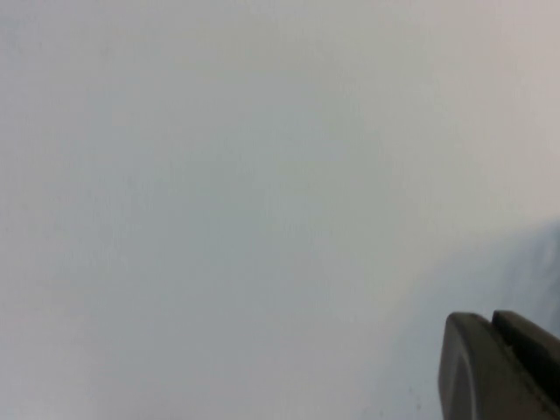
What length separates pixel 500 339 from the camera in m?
0.097

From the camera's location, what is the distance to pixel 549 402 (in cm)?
7.6

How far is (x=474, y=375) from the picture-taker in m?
0.085

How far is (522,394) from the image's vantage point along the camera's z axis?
7.8 cm

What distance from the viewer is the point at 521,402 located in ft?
0.249

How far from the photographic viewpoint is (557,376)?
0.280 ft

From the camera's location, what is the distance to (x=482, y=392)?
0.079 metres
